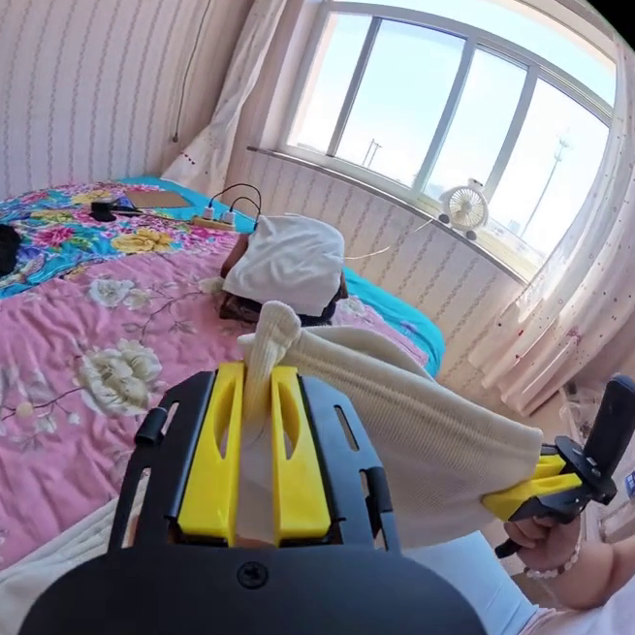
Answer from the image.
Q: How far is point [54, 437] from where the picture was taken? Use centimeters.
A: 28.5 cm
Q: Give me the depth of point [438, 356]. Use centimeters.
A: 108.1 cm
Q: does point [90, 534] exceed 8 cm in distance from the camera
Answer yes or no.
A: yes
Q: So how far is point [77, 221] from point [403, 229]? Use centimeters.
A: 181.1 cm
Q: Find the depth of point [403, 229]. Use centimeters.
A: 175.0 cm
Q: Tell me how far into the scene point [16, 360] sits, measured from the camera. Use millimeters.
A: 331 mm
